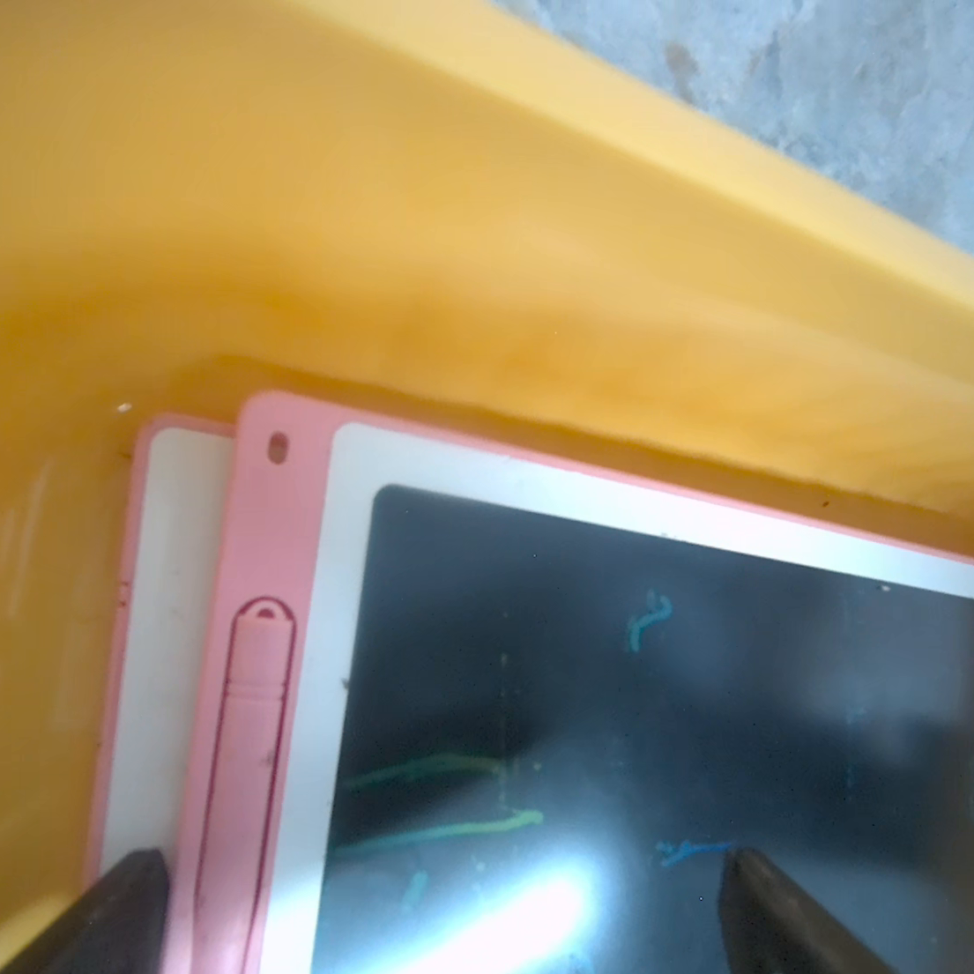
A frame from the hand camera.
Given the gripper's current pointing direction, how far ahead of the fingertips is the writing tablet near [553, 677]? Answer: Approximately 32 millimeters
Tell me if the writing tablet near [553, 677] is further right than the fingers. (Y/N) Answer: Y
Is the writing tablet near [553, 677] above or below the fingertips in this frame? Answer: Above
